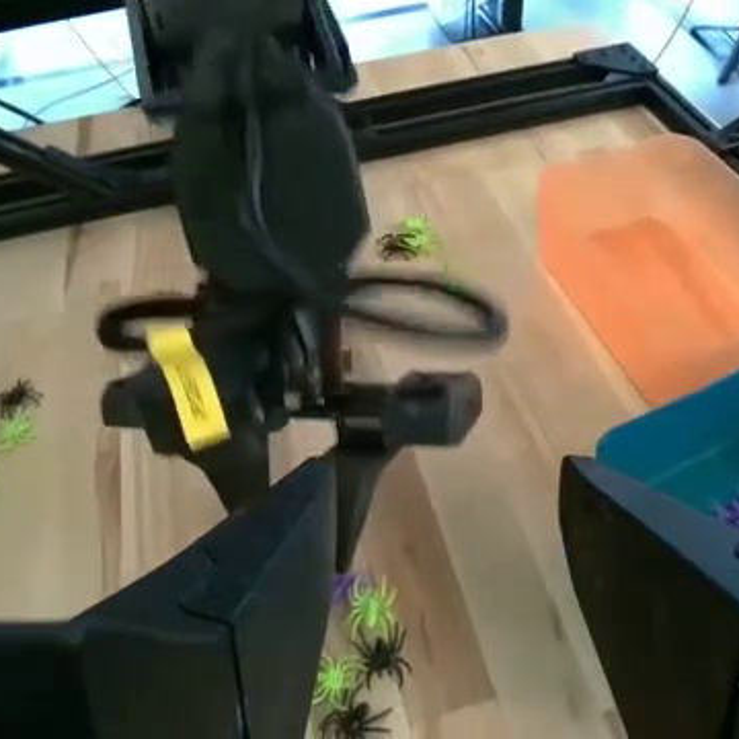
How should the TCP move vertically in its camera image, up or down, to point straight at the green spider seen at x=337, y=670?
1. up
2. down
2
How far should I advance the hand so its fingertips are level with the black spider seen at x=19, y=397?
1. 64.6 cm
2. 31.7 cm
2
Is the green spider seen at x=337, y=670 left or right of the robot hand?
1. right
2. left
2
Figure out whether the black spider seen at x=19, y=397 lies left or right of the hand.
1. right
2. left
2
